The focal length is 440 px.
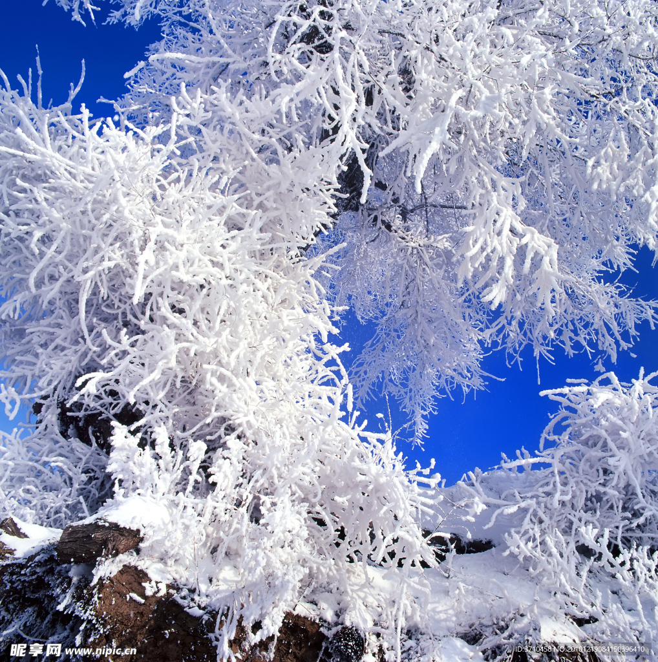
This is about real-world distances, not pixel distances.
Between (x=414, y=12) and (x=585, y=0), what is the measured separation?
5.77 ft

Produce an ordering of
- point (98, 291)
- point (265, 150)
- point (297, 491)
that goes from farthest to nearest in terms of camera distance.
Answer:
point (265, 150), point (98, 291), point (297, 491)

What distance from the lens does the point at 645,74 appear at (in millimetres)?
4461

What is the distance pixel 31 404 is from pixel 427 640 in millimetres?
3672

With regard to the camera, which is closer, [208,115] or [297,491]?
[297,491]

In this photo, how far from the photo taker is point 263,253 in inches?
188

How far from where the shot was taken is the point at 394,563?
294 cm

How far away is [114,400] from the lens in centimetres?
371

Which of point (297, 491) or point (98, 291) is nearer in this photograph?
point (297, 491)

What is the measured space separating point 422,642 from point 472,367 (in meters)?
6.75

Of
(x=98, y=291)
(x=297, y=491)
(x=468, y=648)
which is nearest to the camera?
(x=468, y=648)

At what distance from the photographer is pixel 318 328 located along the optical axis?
13.1 ft

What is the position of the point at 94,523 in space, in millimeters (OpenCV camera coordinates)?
(-1360, 1117, 2564)

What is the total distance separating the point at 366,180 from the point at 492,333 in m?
3.58

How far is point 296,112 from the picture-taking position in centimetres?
548

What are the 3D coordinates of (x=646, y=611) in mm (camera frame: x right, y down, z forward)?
(2124, 1882, 2969)

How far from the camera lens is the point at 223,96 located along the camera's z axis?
4031mm

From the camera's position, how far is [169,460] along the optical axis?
314 centimetres

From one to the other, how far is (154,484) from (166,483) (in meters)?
0.12

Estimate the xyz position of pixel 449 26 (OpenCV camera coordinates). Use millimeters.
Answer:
(1091, -2759, 4012)

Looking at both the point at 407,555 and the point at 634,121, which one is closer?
the point at 407,555

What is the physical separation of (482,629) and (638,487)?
1698 millimetres

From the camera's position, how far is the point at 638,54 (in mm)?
4285
